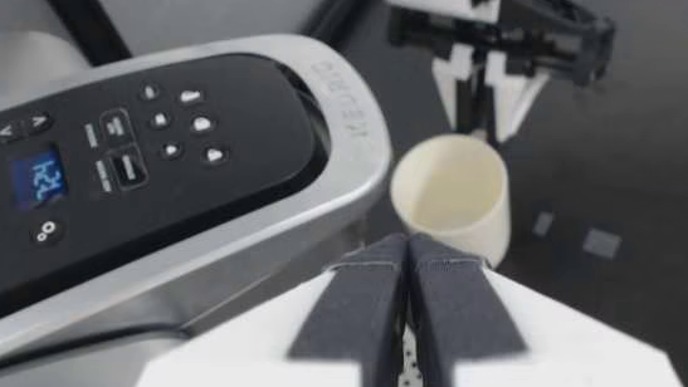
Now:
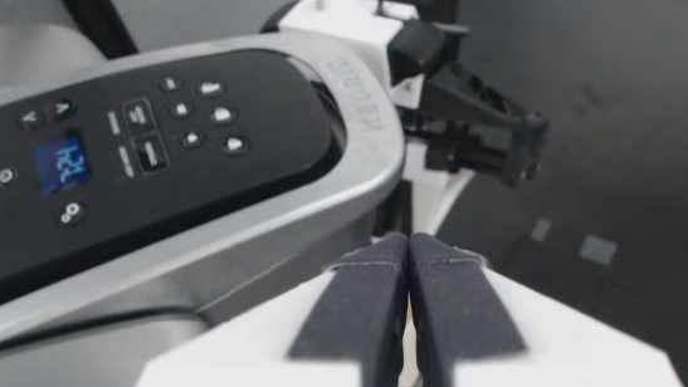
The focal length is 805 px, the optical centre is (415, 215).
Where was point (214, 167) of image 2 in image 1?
[193, 180]
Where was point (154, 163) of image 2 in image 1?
[132, 177]
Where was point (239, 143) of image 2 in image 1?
[219, 154]
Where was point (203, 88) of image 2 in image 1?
[182, 97]
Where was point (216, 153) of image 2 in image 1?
[196, 165]
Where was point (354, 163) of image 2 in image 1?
[338, 172]
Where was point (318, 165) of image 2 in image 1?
[302, 174]
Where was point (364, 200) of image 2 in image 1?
[349, 210]
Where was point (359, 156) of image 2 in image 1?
[343, 164]
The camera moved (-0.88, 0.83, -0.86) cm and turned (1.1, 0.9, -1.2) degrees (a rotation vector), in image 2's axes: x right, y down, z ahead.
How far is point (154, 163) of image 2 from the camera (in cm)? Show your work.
Match in image 1: (132, 177)
Lens distortion: small
With the camera's turn undone = (132, 177) rotated by (-1.1, -0.9, 1.2) degrees = (119, 186)
Shift in x = 119 - 154 = -35 px
Pixels from centre = 119 - 415 = -296 px
Depth = (focal length × move right - pixels from centre × move ahead) / shift = (805 × (-0.88) - (-296) × (-0.86)) / (-35) = (-708.4 - 254.56) / (-35) = -962.96 / (-35) = 27.5 cm
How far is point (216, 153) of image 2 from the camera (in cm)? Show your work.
Match in image 1: (196, 165)
Lens distortion: small
With the camera's turn undone = (196, 165) rotated by (-1.1, -0.9, 1.2) degrees = (184, 176)
Shift in x = 184 - 216 = -32 px
Pixels from centre = 184 - 415 = -231 px
Depth = (focal length × move right - pixels from centre × move ahead) / shift = (805 × (-0.88) - (-231) × (-0.86)) / (-32) = (-708.4 - 198.66) / (-32) = -907.06 / (-32) = 28.3 cm
